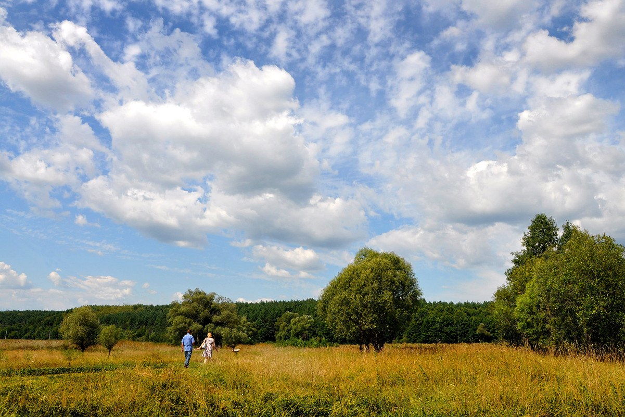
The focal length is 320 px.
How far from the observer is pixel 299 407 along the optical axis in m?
7.16

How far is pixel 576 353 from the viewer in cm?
1555

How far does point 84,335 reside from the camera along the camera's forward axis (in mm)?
34125

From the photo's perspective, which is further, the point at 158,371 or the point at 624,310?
the point at 624,310

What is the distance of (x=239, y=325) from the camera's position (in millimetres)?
48875

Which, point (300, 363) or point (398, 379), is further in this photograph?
point (300, 363)

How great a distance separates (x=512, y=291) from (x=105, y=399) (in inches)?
1740

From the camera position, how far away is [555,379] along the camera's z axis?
9109 millimetres

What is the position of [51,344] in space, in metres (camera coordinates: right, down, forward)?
(-32.64, 17.07, 40.38)

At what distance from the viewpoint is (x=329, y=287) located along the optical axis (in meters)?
35.5

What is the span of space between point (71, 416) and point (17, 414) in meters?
0.99

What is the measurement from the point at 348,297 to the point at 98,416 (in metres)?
24.8

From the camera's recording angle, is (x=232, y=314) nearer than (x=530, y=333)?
No

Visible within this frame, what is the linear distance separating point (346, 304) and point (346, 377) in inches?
805

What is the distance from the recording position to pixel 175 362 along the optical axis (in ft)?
65.7

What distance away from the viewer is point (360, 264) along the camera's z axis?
3328 centimetres

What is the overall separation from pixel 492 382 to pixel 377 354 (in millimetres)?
7904

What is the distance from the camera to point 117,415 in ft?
22.5

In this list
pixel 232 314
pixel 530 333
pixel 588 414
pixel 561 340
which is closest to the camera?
pixel 588 414

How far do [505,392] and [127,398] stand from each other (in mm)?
8988

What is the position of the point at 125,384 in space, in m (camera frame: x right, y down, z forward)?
(-4.82, 4.54, 8.30)

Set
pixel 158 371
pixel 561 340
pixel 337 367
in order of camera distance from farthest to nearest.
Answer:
pixel 561 340
pixel 337 367
pixel 158 371

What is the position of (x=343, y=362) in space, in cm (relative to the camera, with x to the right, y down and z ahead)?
(130, 640, 1340)
